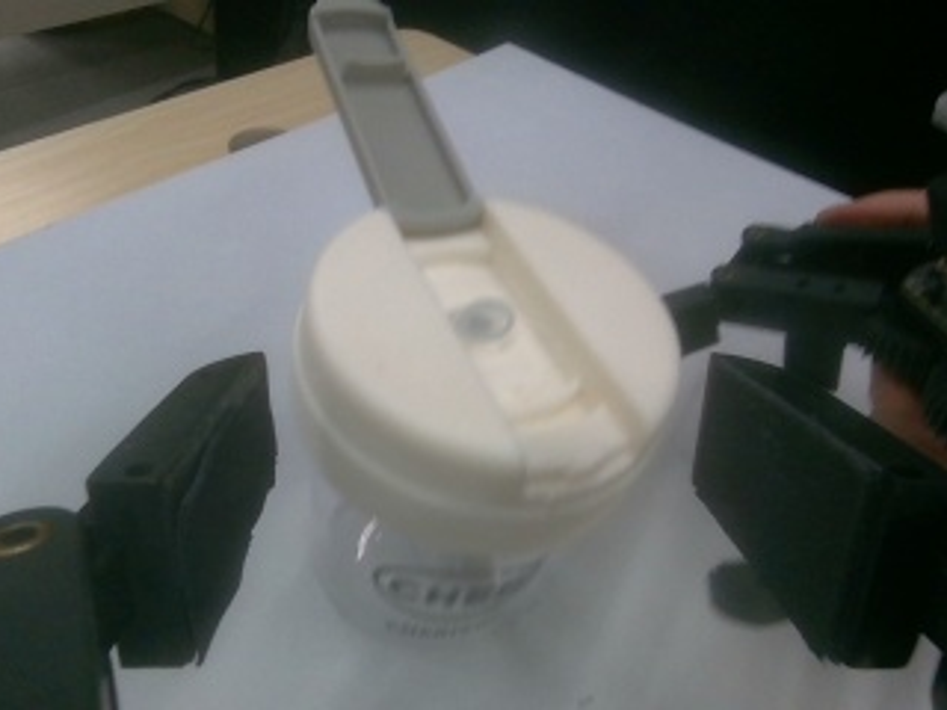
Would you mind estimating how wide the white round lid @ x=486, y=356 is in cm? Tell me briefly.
Width-wise, the white round lid @ x=486, y=356 comes in at 7.0 centimetres.
